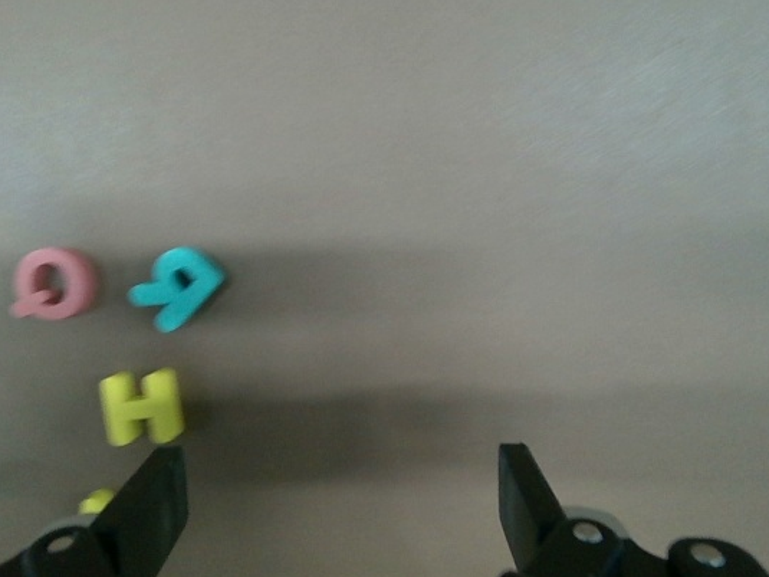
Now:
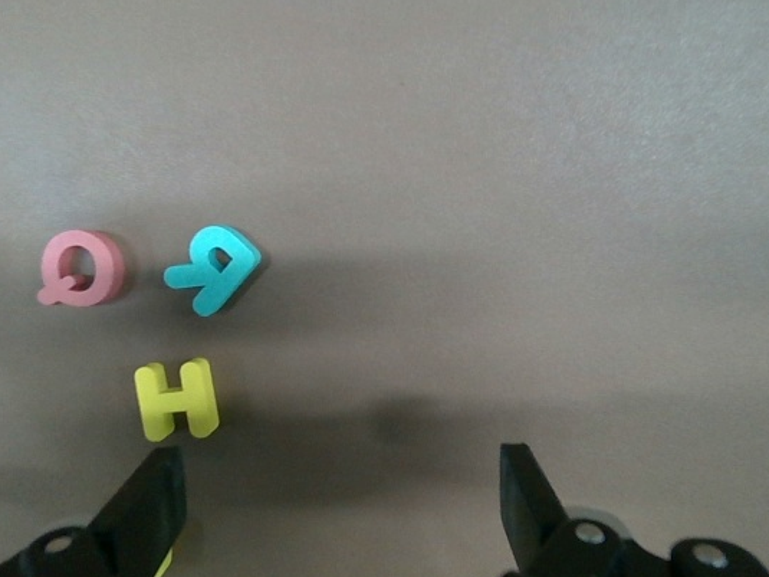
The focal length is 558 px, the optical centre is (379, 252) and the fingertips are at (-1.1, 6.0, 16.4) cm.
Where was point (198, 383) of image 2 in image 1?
[163, 392]
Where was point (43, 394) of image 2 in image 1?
[17, 399]
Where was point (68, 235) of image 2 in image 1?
[40, 253]
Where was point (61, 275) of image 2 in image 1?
[33, 290]
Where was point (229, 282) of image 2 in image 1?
[192, 300]
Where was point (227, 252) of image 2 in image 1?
[191, 272]
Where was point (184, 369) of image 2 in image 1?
[149, 378]
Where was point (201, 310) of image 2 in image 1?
[164, 326]
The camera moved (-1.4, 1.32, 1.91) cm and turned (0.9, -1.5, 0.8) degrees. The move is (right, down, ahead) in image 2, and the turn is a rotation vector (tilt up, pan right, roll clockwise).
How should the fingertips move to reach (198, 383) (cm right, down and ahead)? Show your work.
Match in image 1: (163, 392)
Lens distortion: small
Corrected for the turn = (163, 392) rotated by (-0.9, 1.5, -0.8) degrees = (181, 403)
Shift in y = 403 − 383 = 20 px
Pixels from centre = 403 − 252 = 151 px
Depth = (focal length × move down − pixels from centre × move ahead) ÷ shift = (558 × 1.32 − 151 × 1.91) ÷ 20 = (736.56 − 288.41) ÷ 20 = 448.15 ÷ 20 = 22.4 cm
Right of the camera = (x − centre x) × depth ÷ focal length = (198 − 379) × 22.4 ÷ 558 = -7.3 cm
Down from the camera = (y − centre y) × depth ÷ focal length = (383 − 252) × 22.4 ÷ 558 = 5.3 cm
From the fingertips = (right, down, depth) − fingertips = (-7.3, 5.3, 22.4) − (-1.1, 6.0, 16.4) = (-6.2, -0.7, 6.0) cm
Between the fingers? no
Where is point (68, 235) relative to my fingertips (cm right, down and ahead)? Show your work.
Match in image 1: (40, 253)
Lens distortion: small
Corrected for the turn = (40, 253) rotated by (-0.9, 1.5, -0.8) degrees = (60, 266)
Shift in y = 266 − 235 = 31 px
Pixels from centre = 266 − 252 = 14 px
Depth = (focal length × move down − pixels from centre × move ahead) ÷ shift = (558 × 1.32 − 14 × 1.91) ÷ 31 = (736.56 − 26.74) ÷ 31 = 709.82 ÷ 31 = 22.9 cm
Right of the camera = (x − centre x) × depth ÷ focal length = (68 − 379) × 22.9 ÷ 558 = -12.8 cm
Down from the camera = (y − centre y) × depth ÷ focal length = (235 − 252) × 22.9 ÷ 558 = -0.7 cm
From the fingertips = (right, down, depth) − fingertips = (-12.8, -0.7, 22.9) − (-1.1, 6.0, 16.4) = (-11.7, -6.7, 6.5) cm
Between the fingers? no
